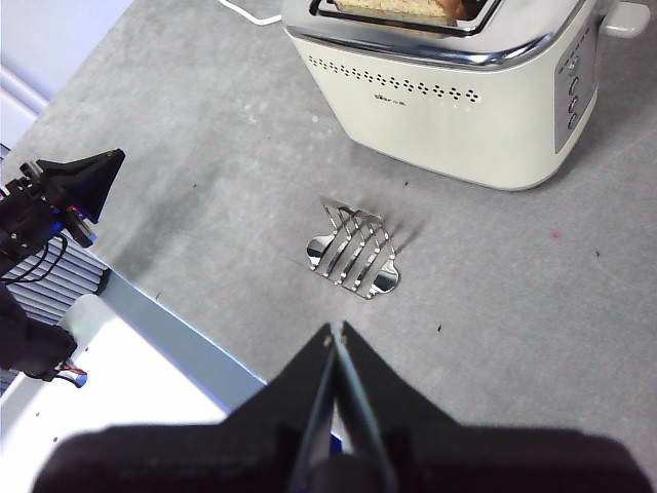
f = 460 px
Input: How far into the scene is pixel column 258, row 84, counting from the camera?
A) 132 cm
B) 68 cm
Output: B)
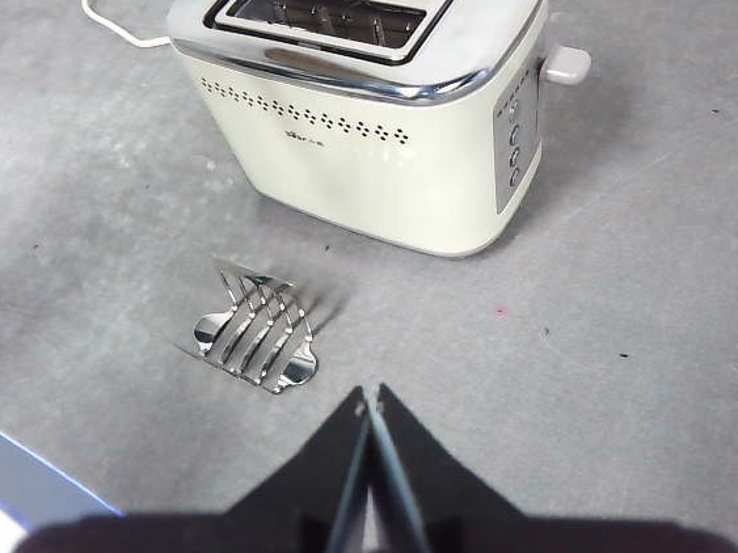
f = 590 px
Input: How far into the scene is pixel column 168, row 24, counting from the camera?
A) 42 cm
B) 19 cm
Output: A)
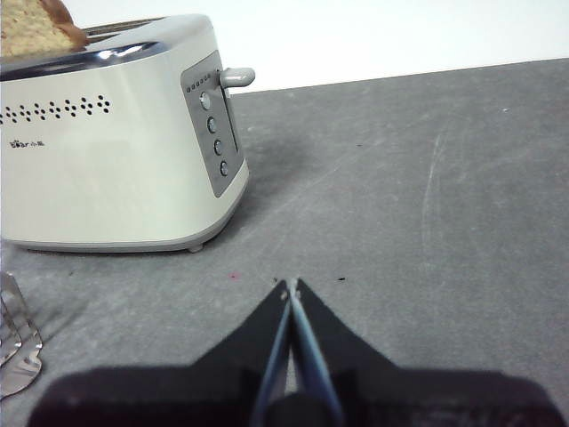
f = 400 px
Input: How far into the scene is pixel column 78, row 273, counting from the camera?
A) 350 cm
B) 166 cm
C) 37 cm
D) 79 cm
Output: C)
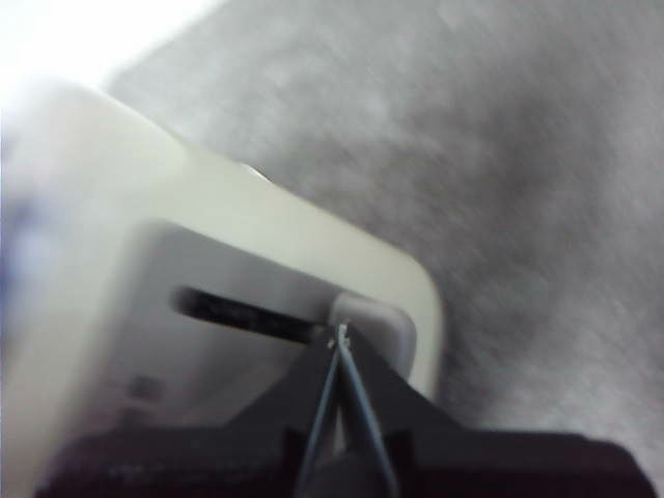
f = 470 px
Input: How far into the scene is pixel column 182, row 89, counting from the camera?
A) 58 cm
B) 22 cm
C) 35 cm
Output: A)
